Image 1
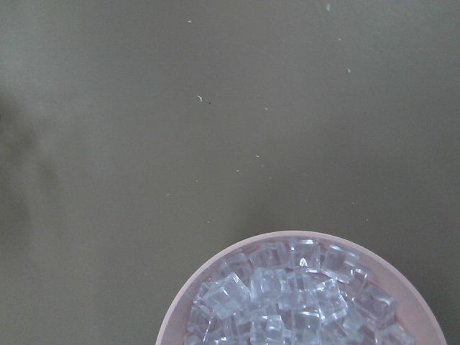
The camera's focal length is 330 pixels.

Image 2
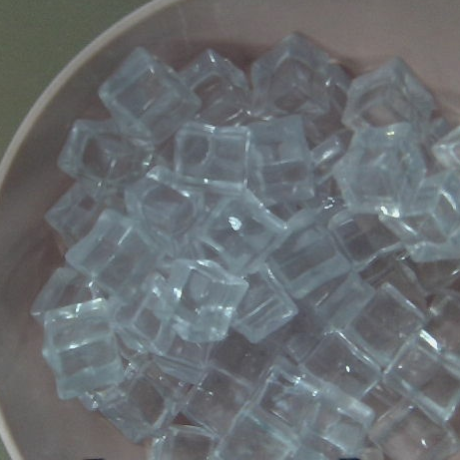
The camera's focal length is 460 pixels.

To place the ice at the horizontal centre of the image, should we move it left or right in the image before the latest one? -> left
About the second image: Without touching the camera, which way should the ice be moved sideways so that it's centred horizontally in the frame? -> right
